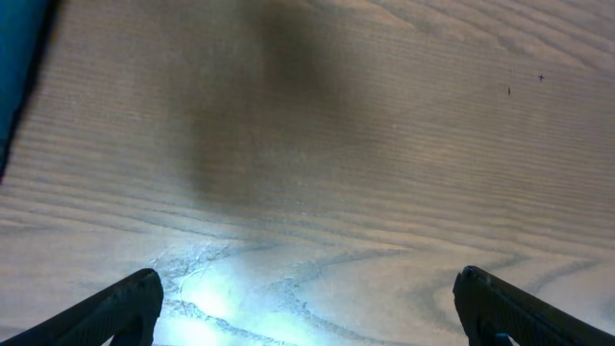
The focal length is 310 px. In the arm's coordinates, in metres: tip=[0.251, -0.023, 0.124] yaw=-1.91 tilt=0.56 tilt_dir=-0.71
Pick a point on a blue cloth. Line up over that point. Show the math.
Blue cloth: at (15, 65)
Spot straight below the gripper: (266, 230)
Error right in the image ≈ -0.151 m
Error up in the image ≈ 0.100 m
Image right, in the arm's axes = (cos(yaw), sin(yaw)) = (cos(-1.91), sin(-1.91)) = (-0.333, -0.943)
Image up, in the arm's axes = (-sin(yaw), cos(yaw)) = (0.943, -0.333)
Move = error right × image right + error up × image up = -0.151 × (-0.333, -0.943) + 0.100 × (0.943, -0.333) = (0.145, 0.109) m
Goal = tip + move = (0.251, -0.023) + (0.145, 0.109) = (0.396, 0.086) m
Length of the move = √(0.145² + 0.109²) = 0.181 m
Lined up to begin with (within 0.02 m)? 0.181 ≥ 0.02, so no
